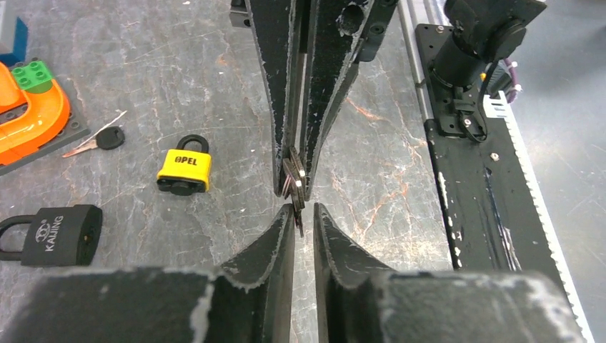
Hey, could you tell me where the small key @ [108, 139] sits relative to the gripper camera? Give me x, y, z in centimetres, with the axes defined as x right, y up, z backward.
(-22.0, 3.6, -33.8)
